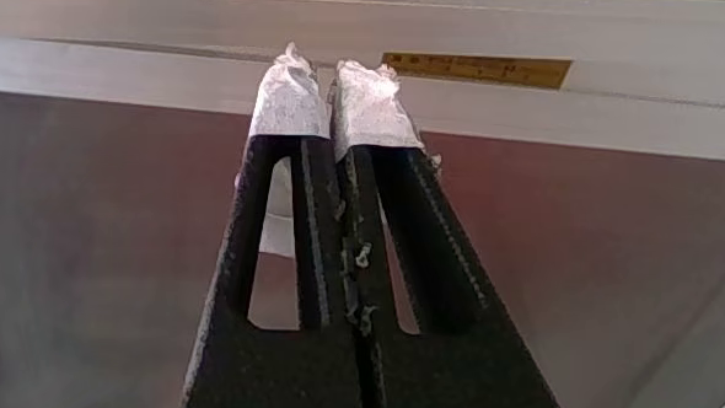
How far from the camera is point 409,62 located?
37.4 cm

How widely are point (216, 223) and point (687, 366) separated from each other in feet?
1.144

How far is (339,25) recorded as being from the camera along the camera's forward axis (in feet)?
1.159

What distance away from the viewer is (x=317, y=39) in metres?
0.358

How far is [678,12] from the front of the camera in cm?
37.1

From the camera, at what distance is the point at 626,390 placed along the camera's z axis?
613 mm

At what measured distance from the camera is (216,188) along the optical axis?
42.9 cm

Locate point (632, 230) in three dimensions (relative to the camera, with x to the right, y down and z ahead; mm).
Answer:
(151, 13, 476)

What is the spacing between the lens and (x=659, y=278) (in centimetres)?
51.2

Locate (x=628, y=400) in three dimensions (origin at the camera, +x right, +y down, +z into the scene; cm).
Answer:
(19.0, 14.1, 62.3)

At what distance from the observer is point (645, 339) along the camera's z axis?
1.849 ft

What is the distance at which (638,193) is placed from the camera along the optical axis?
0.453m

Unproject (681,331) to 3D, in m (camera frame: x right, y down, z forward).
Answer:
(0.205, 0.081, 0.557)
